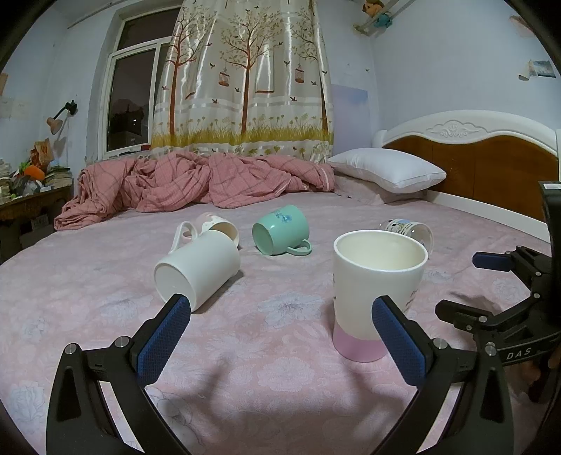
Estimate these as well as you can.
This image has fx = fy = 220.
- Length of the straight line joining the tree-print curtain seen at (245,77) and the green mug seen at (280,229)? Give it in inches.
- 51.8 inches
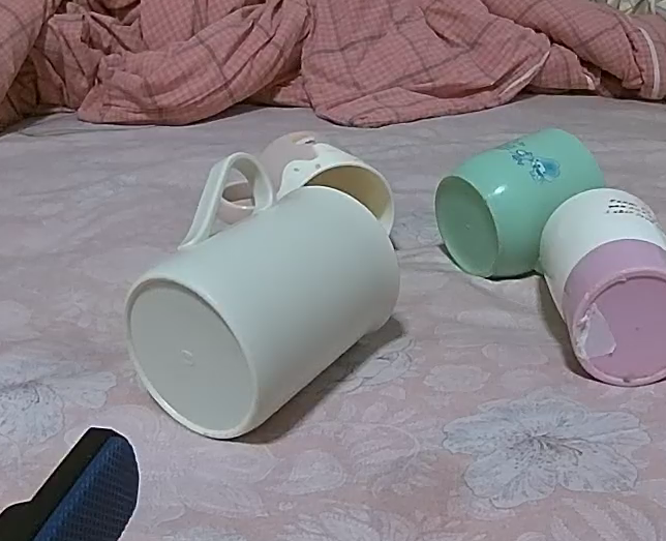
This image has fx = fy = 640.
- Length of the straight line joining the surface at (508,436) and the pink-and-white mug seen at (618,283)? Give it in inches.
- 3.4 inches
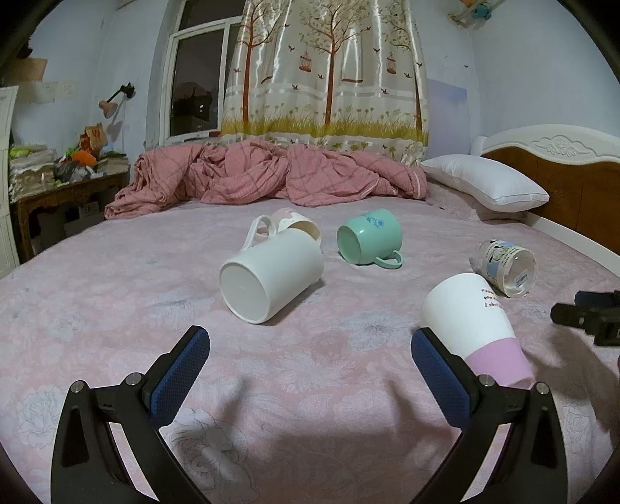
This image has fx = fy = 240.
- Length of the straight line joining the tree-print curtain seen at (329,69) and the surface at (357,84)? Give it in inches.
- 8.1 inches
